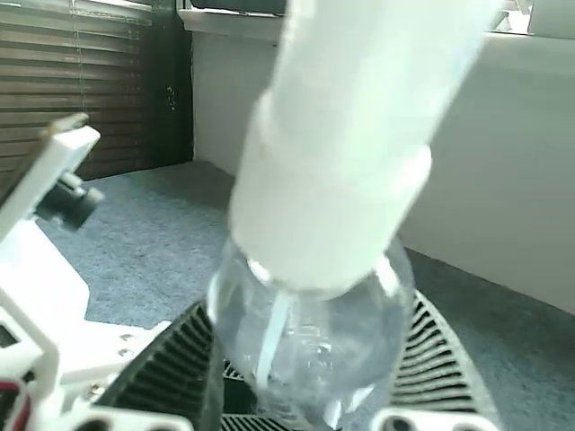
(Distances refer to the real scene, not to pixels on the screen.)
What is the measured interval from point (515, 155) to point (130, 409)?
0.461 metres

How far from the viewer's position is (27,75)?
1.927 ft

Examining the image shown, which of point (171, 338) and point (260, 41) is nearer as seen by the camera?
point (171, 338)

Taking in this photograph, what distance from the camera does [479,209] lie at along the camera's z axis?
1.575 ft

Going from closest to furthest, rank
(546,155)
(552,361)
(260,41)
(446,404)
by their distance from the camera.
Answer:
(446,404) → (552,361) → (546,155) → (260,41)

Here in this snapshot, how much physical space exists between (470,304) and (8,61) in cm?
68.7

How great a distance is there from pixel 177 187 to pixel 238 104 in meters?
0.178

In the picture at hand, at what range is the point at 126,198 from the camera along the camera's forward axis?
61.4cm

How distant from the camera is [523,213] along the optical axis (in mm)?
450

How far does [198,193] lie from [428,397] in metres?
0.603

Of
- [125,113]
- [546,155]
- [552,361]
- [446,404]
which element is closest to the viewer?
[446,404]

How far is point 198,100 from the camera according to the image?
0.774 metres

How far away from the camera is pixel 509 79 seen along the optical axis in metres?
0.421

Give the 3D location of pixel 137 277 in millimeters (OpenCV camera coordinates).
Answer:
(-174, 67, 443)

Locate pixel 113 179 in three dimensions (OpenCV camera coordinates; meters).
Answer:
(-0.304, -0.061, 0.671)

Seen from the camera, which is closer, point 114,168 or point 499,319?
point 499,319

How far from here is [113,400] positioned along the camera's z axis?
74 millimetres

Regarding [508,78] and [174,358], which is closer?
[174,358]

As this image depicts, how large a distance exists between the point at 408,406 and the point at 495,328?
1.299 ft

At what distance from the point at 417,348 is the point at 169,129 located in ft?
2.466

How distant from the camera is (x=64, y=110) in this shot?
2.115 feet

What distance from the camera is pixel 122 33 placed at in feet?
2.153

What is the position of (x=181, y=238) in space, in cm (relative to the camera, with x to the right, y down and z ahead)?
(-14.9, 2.9, 52.3)
